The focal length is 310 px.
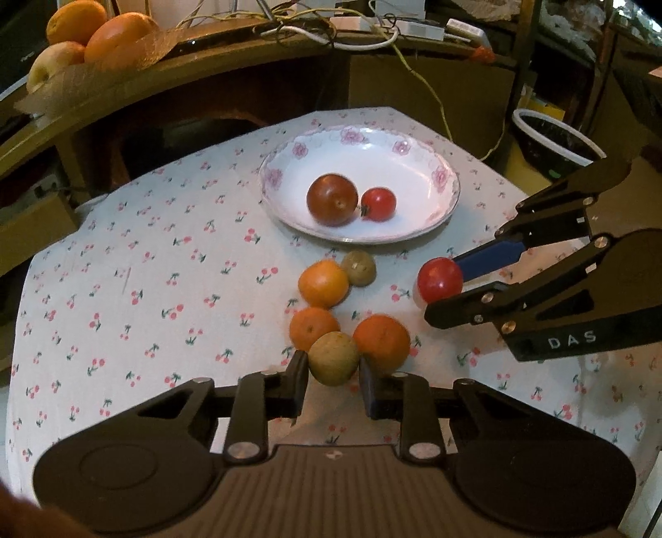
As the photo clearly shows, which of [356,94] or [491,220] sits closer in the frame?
[491,220]

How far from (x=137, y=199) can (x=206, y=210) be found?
0.11 metres

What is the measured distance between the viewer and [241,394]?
9.1 centimetres

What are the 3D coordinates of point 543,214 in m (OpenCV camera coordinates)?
(0.121, -0.041, 0.144)

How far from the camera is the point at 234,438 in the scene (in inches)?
2.54

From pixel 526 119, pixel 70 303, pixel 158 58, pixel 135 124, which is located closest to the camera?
pixel 70 303

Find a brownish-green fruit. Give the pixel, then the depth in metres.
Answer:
[358, 268], 0.216 metres

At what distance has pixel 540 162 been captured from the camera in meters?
0.50

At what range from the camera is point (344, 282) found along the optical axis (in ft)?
0.69

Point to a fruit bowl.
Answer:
(99, 37)

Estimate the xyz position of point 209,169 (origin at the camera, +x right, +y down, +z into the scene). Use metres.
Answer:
(-0.147, -0.139, 0.327)

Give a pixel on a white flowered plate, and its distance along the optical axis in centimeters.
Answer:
(396, 162), 31.1 centimeters

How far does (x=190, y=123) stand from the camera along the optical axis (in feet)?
1.17

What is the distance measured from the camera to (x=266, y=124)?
40.4cm

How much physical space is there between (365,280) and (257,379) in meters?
0.13

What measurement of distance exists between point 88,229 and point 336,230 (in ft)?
0.96

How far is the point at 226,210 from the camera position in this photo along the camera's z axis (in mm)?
283

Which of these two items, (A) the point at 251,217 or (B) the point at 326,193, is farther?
(A) the point at 251,217

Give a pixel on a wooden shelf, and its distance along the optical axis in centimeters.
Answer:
(232, 54), 27.4 centimeters

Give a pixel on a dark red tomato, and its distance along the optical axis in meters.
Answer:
(332, 200), 0.235 meters

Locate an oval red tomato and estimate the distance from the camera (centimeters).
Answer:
(439, 280), 17.6 centimeters

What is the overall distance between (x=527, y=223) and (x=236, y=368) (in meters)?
0.20

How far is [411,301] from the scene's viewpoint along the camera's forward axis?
0.22 meters
